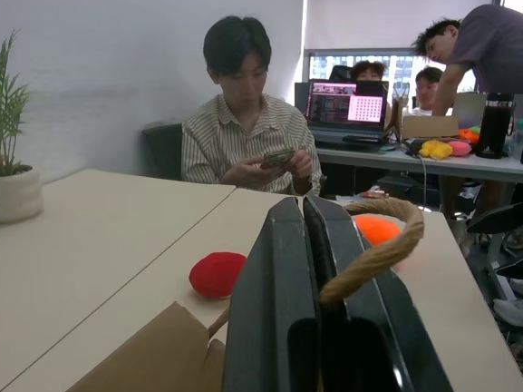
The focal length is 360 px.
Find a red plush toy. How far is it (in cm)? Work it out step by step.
Position in the image: (214, 274)
Edges: (204, 296), (224, 252)
Size in pixels = √((224 − 204)² + (296 − 252)²) = 48 px
Real size ≈ 5.7 cm
Distance from the camera = focal length × real size ÷ size in pixels = 360 × 5.7 ÷ 48 = 42.8 cm
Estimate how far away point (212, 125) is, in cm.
103.9
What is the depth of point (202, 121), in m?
1.043
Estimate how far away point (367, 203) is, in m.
0.096
